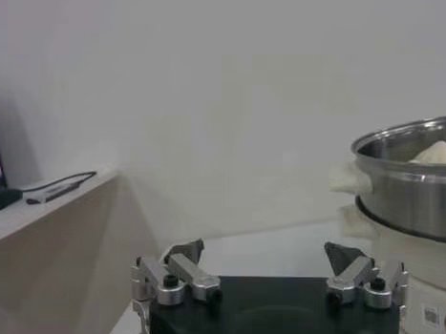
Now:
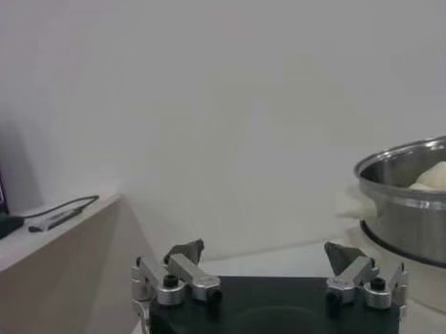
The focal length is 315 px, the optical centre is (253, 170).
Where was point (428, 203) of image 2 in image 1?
[423, 177]
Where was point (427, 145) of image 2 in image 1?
[425, 125]
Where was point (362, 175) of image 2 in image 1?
[359, 151]
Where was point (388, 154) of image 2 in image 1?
[386, 133]
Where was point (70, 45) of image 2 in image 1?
[67, 18]
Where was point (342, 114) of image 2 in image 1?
[342, 95]
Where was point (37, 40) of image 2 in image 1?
[34, 12]
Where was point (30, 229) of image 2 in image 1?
[27, 201]
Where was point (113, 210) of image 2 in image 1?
[111, 186]
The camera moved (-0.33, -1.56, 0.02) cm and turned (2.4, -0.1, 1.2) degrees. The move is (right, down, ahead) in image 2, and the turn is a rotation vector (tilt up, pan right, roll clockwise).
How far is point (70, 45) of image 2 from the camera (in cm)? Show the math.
Same point in image 1: (67, 18)
Lens distortion: small
Without the rotation = (67, 18) rotated by (-2.4, 0.1, -1.2) degrees = (68, 38)
Shift in y = 38 - 45 = -7 px, too small to triangulate
Depth ≈ 65.3 cm
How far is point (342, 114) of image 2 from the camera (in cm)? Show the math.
Same point in image 1: (342, 95)
Lens distortion: small
Without the rotation = (342, 95) rotated by (-2.4, 0.1, -1.2) degrees = (340, 107)
Shift in y = 107 - 114 = -7 px, too small to triangulate
Depth ≈ 64.9 cm
